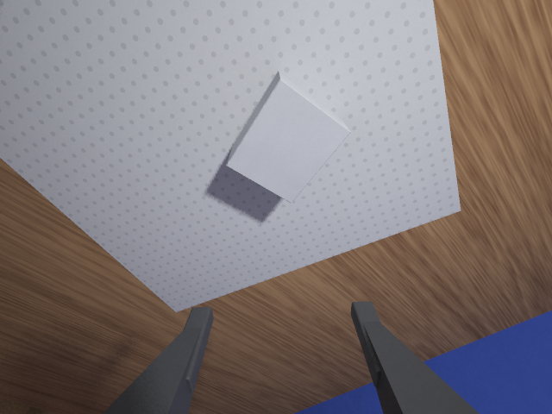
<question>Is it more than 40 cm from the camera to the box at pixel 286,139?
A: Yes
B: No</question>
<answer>B: No</answer>
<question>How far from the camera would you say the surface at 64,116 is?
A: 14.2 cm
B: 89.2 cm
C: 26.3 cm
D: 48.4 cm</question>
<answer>C: 26.3 cm</answer>
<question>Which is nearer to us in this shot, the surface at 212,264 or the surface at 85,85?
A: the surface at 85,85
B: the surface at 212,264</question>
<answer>A: the surface at 85,85</answer>
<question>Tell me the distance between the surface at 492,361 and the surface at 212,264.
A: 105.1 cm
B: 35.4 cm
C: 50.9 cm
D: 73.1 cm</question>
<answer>C: 50.9 cm</answer>
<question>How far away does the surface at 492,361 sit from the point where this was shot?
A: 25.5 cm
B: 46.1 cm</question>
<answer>B: 46.1 cm</answer>
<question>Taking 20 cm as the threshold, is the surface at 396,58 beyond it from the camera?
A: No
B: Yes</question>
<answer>B: Yes</answer>
